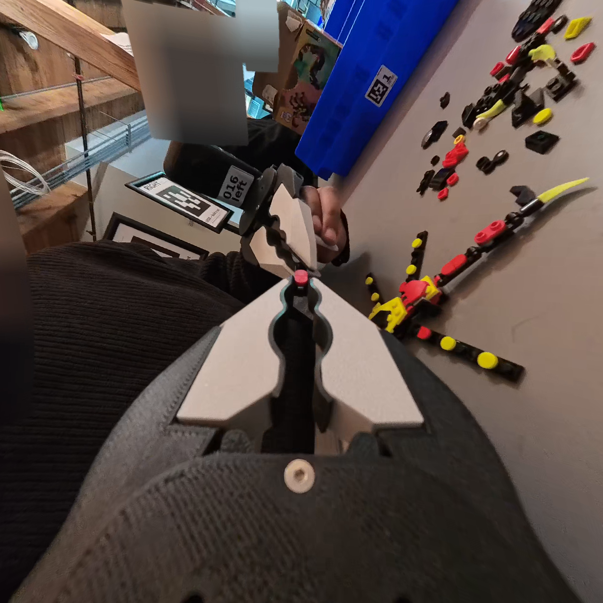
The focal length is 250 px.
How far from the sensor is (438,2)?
0.310m

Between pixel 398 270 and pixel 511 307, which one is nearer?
pixel 511 307

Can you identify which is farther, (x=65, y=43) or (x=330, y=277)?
(x=65, y=43)

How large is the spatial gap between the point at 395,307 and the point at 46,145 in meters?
4.815

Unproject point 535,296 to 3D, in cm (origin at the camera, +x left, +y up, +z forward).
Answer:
(-11.3, 0.2, 12.2)

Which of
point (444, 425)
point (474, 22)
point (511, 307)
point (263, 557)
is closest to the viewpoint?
point (263, 557)

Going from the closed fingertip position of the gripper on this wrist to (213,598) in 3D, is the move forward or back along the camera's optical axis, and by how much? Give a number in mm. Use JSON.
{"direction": "back", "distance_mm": 116}

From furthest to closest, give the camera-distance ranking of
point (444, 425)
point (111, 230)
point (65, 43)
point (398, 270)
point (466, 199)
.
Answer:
point (65, 43), point (111, 230), point (398, 270), point (466, 199), point (444, 425)

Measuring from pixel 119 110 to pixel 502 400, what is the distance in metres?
5.888

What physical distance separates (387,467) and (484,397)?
0.106 metres

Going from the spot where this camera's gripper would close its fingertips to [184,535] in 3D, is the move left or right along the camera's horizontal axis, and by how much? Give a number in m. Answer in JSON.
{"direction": "left", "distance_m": 0.020}

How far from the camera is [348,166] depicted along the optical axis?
45.6 centimetres

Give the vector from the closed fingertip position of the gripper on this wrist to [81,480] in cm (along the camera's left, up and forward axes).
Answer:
(16.0, -14.4, 3.2)

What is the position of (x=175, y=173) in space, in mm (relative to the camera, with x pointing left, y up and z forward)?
(110, 112, 221)

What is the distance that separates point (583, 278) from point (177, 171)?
10.83 inches

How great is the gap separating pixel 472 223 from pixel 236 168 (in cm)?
21.1

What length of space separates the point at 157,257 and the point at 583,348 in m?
0.442

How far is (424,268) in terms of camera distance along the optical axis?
0.198 metres

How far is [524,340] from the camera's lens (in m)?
0.119

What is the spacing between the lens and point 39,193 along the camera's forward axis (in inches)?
108.16

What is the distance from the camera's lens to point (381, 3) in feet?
1.009

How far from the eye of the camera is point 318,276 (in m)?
0.177

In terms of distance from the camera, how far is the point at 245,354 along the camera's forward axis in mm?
83

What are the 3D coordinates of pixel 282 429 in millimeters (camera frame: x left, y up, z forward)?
(18, -124, 246)

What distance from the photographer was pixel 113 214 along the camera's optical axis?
81.2 cm

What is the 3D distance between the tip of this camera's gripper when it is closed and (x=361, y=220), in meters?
0.223

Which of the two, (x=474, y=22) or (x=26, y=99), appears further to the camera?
(x=26, y=99)
